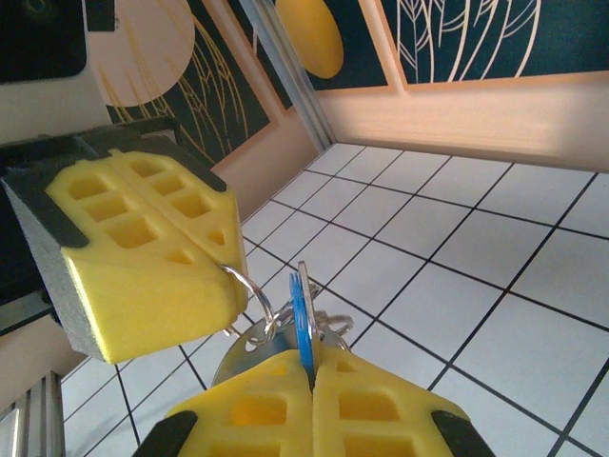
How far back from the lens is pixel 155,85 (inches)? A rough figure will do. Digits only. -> 26
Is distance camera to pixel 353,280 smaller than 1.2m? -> yes
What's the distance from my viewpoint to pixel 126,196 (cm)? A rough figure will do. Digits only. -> 10
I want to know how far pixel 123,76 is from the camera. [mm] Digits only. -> 635
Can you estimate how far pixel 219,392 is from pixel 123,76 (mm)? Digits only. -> 701
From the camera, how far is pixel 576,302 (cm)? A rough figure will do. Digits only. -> 34
